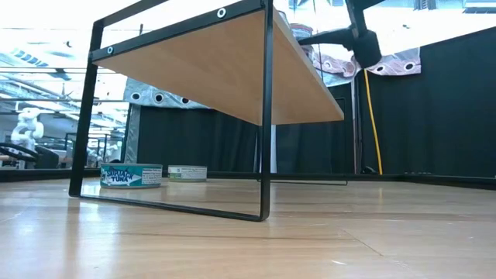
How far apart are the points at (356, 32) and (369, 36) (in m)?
0.025
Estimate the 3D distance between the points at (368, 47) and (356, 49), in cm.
1.3
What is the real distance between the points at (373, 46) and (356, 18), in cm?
4.5
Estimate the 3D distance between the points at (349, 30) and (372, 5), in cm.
3.5
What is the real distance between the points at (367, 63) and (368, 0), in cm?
7.0
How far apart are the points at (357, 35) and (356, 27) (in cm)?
1.0
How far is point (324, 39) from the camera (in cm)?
32.3
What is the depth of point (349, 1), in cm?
31.2
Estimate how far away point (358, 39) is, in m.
0.308
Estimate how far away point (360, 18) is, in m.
0.315
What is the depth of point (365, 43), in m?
0.304
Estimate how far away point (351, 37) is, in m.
0.319
